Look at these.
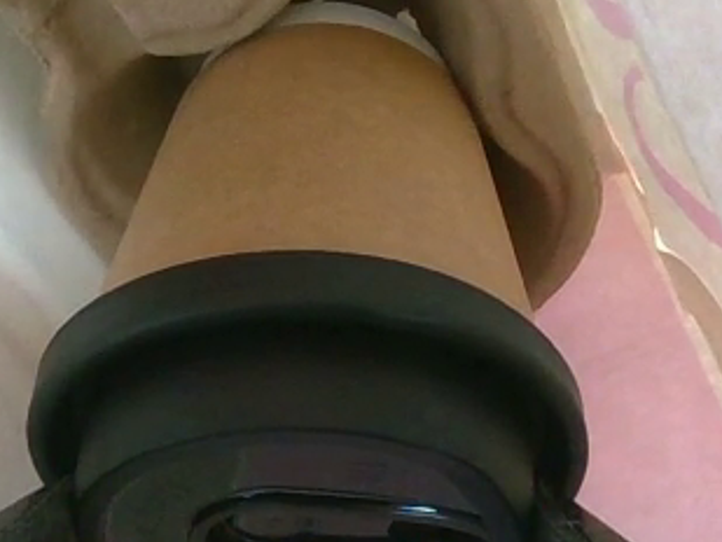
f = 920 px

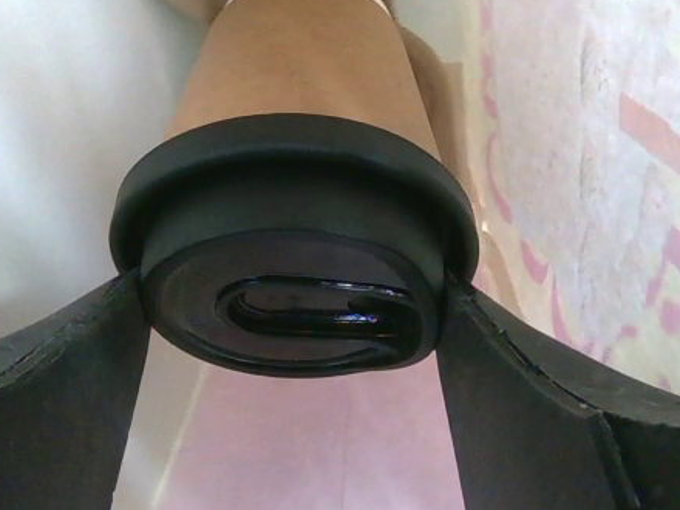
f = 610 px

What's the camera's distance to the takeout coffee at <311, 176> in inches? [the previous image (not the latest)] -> About 5.7 inches from the camera.
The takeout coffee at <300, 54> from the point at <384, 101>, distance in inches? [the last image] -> Estimated: 1.0 inches.
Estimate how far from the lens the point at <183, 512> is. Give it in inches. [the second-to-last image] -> Approximately 4.9 inches.
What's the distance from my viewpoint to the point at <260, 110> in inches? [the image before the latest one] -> It's 6.5 inches away.
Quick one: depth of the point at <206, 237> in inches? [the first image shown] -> 5.3 inches from the camera.
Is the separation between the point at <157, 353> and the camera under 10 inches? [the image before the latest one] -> yes
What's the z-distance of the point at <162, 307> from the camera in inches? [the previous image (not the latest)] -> Around 4.8 inches.
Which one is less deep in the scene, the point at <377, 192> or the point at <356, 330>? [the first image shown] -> That's the point at <356, 330>.
